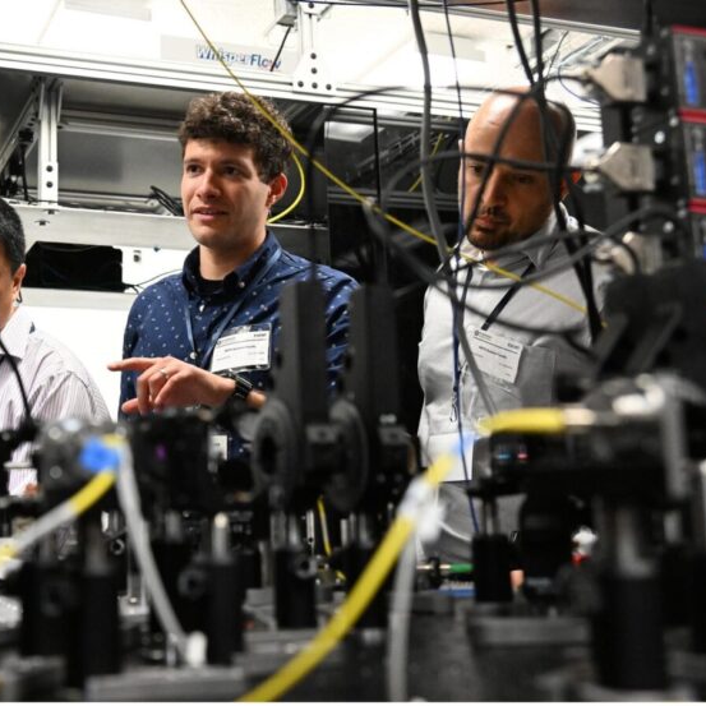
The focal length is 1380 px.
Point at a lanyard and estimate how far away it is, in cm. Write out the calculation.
Pixel: (227, 317)
Edge pixels: (189, 359), (282, 248)
Size in pixels = √((282 − 189)² + (359 − 248)²) = 145 px
Actual size ≈ 23.2 cm
Depth = focal length × actual size / size in pixels = 1380 × 23.2 / 145 = 220.8 cm
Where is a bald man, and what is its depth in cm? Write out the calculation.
Pixel: (498, 310)
Edge pixels: (456, 559), (525, 88)
Size in pixels = √((525 − 456)² + (559 − 88)²) = 476 px
Actual size ≈ 71.9 cm
Depth = focal length × actual size / size in pixels = 1380 × 71.9 / 476 = 208.4 cm
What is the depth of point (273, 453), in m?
1.364
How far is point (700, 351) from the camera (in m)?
1.261
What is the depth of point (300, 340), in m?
1.373
